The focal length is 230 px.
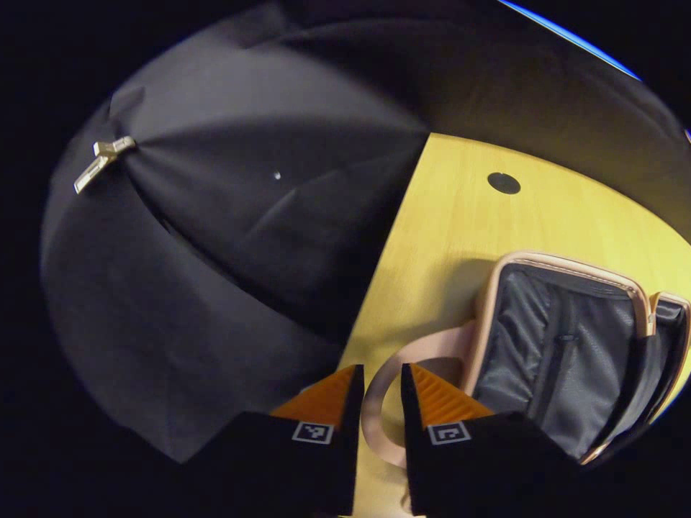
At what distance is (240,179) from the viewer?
0.297 metres

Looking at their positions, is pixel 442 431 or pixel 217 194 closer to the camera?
pixel 442 431

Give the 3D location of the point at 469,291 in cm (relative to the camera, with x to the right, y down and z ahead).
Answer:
(12.9, 3.8, 21.4)

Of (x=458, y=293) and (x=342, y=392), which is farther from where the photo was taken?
(x=458, y=293)

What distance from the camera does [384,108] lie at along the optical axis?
0.310 m

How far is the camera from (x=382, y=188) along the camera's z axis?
1.404 ft

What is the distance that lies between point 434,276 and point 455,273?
0.082ft

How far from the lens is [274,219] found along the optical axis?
1.214 feet

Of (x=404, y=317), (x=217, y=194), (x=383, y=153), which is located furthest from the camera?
(x=383, y=153)

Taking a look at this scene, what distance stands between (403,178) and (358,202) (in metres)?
0.107

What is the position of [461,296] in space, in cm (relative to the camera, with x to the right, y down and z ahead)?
(11.8, 4.5, 21.3)

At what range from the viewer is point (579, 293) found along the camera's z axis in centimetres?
12.9

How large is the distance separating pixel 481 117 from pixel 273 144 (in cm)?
34.4

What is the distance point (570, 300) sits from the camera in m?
0.131

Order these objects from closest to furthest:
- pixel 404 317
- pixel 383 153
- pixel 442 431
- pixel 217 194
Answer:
pixel 442 431, pixel 404 317, pixel 217 194, pixel 383 153

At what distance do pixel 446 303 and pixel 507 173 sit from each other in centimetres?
27.8

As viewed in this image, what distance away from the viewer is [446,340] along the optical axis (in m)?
0.149

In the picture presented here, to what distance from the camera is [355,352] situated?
0.684 ft

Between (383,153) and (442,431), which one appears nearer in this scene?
(442,431)

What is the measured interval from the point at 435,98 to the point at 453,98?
0.108ft

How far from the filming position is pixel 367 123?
32.5cm

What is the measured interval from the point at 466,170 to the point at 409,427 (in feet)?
1.246

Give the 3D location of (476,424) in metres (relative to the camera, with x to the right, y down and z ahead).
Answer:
(0.046, 0.072, 0.055)
